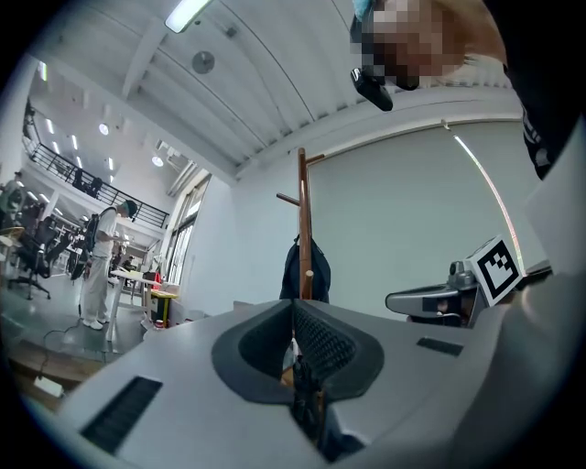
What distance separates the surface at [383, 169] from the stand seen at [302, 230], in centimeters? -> 139.0cm
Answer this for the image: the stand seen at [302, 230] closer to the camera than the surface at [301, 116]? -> Yes
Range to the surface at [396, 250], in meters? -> The surface at [396, 250] sits about 0.954m away.
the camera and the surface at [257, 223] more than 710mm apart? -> Yes
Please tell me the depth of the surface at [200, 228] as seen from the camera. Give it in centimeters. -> It's roughly 235.1cm from the lens.
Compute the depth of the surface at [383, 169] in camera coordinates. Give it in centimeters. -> I'd say 122.8cm.
